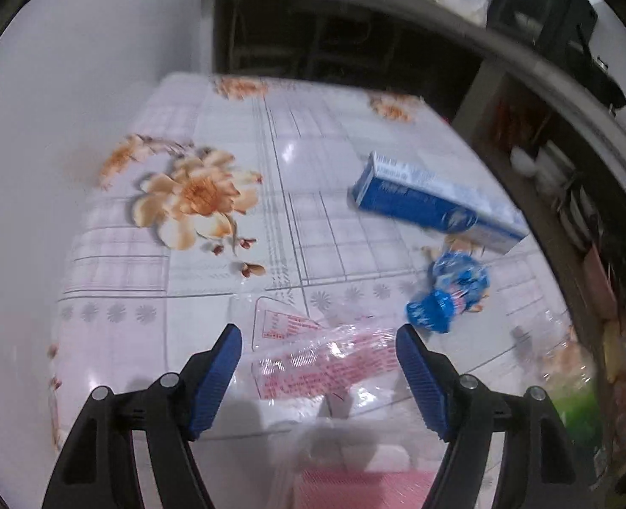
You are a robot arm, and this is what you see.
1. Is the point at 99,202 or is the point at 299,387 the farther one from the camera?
The point at 99,202
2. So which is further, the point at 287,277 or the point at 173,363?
The point at 287,277
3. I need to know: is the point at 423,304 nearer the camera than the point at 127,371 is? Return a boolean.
False
